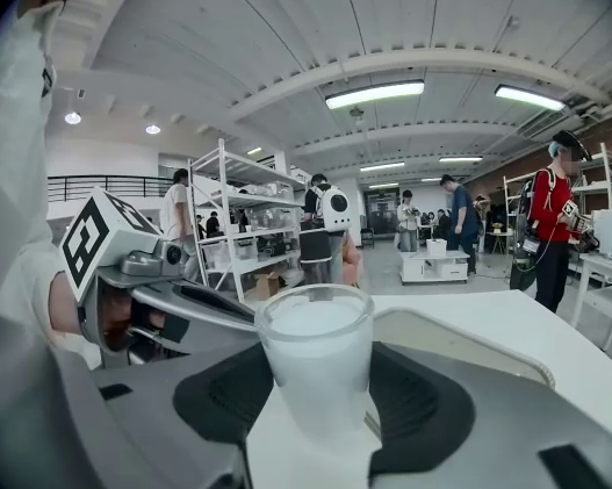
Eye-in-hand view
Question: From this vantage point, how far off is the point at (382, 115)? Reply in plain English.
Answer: Seen from the camera, the point at (382, 115) lies at a depth of 263.5 centimeters.

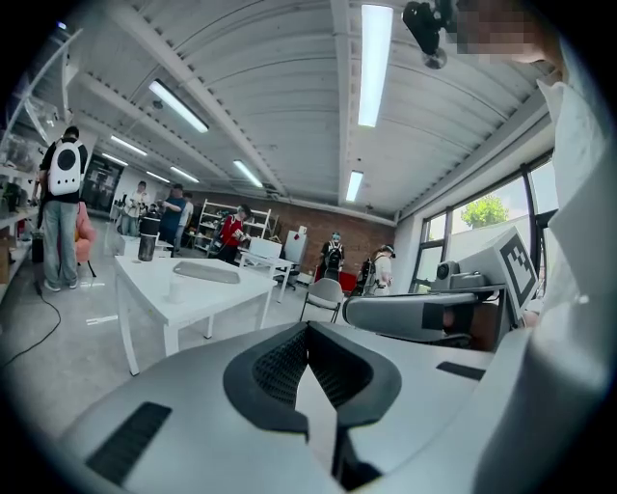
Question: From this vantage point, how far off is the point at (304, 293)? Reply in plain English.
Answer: Seen from the camera, the point at (304, 293) lies at a depth of 359.7 centimeters.

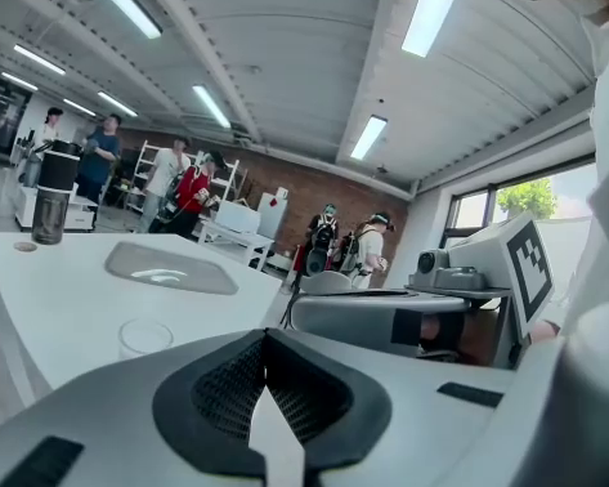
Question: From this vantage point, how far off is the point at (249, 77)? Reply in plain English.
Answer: Seen from the camera, the point at (249, 77) lies at a depth of 219.7 centimeters.

